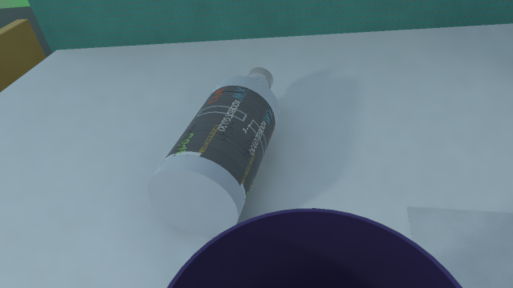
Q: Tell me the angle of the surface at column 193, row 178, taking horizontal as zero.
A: 90°
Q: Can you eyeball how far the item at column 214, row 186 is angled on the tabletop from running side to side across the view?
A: 75°
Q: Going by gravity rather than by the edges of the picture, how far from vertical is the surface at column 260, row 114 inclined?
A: 34°
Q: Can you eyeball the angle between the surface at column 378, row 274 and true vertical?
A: 0°
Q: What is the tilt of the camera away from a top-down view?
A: 53°
